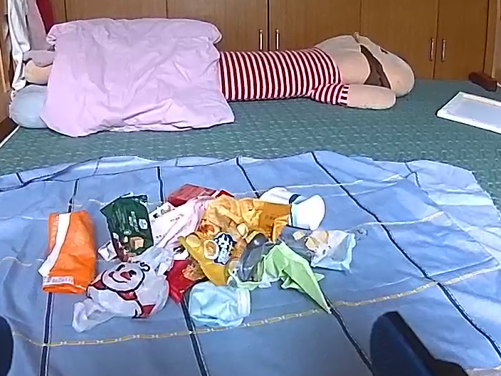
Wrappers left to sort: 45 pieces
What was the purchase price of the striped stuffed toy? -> The photo cannot tell.
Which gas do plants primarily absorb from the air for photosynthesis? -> Plants primarily absorb carbon dioxide for photosynthesis.
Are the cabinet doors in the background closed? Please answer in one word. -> Yes
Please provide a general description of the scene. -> A pile of crumpled wrappers and bags in various colours lies on a blue cloth with dark and yellow lines. Behind it, a large stuffed toy in red and white stripes lies on a green floor, partly covered by a pink item. Wooden cabinets stand in the background.
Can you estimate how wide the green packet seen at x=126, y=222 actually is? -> approximately 5.1 cm
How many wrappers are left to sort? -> There are 45 pieces left to sort.
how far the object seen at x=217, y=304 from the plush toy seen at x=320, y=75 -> approximately 102.6 cm
